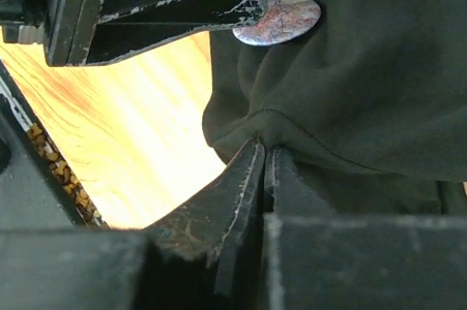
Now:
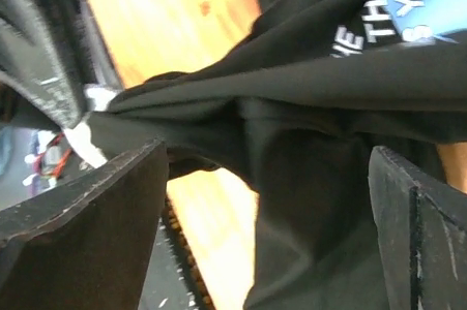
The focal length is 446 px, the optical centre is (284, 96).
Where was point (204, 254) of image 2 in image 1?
hidden
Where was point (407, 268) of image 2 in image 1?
on the gripper
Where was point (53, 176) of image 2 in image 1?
out of view
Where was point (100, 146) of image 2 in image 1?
hidden
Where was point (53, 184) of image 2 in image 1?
out of view
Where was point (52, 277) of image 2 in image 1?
on the gripper
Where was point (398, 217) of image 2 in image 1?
on the gripper
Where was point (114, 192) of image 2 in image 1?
on the gripper
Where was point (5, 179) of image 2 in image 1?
out of view
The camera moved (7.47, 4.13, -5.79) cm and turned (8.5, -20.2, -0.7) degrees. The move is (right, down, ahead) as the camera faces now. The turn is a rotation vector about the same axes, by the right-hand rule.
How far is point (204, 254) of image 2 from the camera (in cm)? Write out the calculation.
Match in image 1: hidden, so can't triangulate
Depth: about 30.5 cm
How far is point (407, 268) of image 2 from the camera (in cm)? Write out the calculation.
Match in image 1: it moves with the camera, so can't triangulate
Depth: about 10.1 cm
